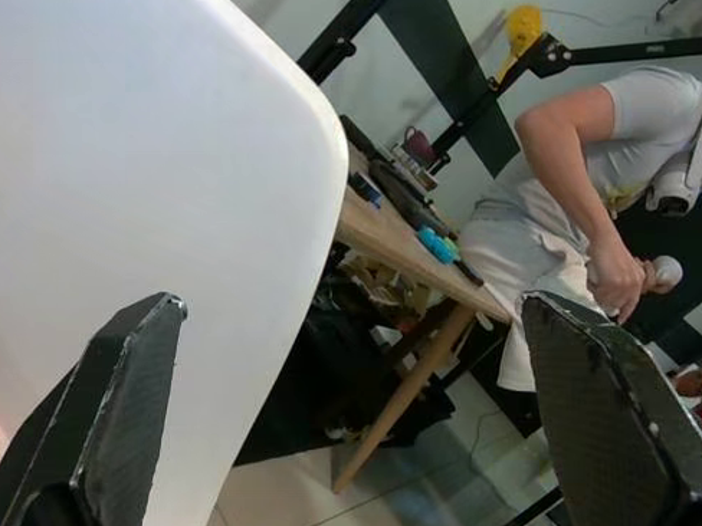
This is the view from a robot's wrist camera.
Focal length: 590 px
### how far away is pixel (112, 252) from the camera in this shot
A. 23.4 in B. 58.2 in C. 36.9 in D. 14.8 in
D.

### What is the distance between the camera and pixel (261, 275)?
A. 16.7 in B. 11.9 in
A.

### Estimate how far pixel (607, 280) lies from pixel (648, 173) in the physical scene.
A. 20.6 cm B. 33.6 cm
B.

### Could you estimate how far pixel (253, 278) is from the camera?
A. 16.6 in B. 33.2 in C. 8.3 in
A.

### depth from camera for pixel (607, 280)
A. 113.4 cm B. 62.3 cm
A.

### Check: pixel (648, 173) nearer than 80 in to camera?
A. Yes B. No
A.

